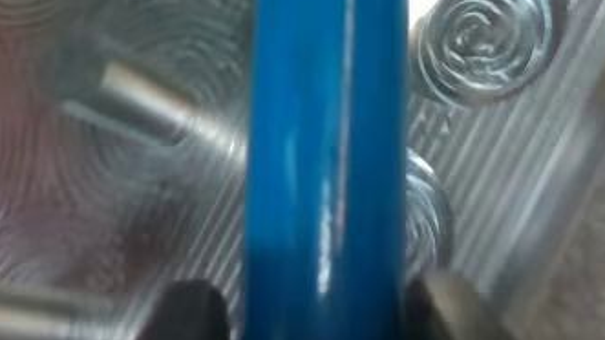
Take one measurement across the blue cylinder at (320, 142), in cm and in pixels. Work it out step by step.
True size ~ 1.4 cm
Endpoints: (249, 141), (404, 145)
Apparent size = sqrt((404 - 249)**2 + (145 - 141)**2) = 155 px
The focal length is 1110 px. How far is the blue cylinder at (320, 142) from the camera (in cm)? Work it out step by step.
Distance from the camera = focal length * true size / apparent size = 1110 * 1.4 / 155 = 10.0 cm
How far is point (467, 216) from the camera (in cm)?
22.6
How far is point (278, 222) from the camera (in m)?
0.098
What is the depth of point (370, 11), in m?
0.102
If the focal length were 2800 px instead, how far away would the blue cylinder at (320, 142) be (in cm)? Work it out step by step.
Distance from the camera = focal length * true size / apparent size = 2800 * 1.4 / 155 = 25.3 cm
